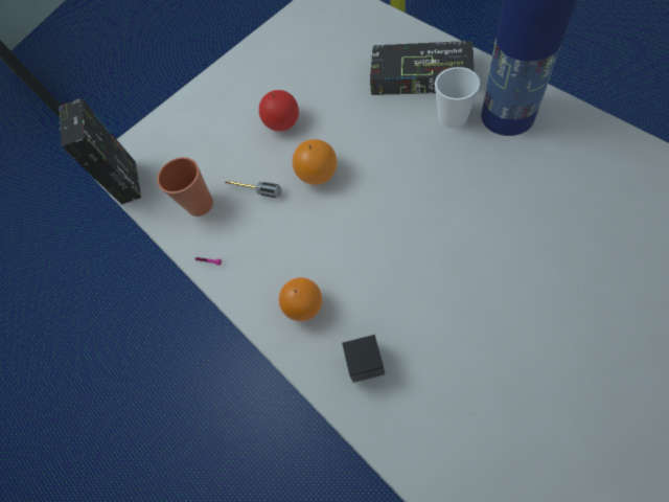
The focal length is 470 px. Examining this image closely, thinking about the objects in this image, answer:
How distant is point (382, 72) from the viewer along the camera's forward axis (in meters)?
0.823

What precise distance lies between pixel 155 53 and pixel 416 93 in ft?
6.594

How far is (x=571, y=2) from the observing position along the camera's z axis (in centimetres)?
56.6

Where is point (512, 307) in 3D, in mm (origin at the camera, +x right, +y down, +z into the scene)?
(247, 79, 646)

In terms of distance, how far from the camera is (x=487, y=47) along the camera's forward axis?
208.2 centimetres

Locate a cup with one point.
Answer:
[456,88]

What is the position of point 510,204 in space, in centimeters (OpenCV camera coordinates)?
(27.0, -7.1, 71.6)

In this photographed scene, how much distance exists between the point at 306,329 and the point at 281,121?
1.191ft

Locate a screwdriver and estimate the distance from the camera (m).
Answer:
(262, 188), 0.769 m

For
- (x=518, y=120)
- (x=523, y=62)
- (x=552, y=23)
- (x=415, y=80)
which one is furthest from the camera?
(x=415, y=80)

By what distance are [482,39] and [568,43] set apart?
1.181 ft

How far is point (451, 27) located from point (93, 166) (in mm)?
1932

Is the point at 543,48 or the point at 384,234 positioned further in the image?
the point at 384,234

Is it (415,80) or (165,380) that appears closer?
(415,80)

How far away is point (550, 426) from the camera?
575 mm

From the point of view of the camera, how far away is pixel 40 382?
1676mm

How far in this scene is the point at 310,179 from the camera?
29.24 inches

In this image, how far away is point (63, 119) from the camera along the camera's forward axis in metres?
0.703

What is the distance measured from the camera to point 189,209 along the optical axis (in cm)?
76.4

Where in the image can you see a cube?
(363,358)
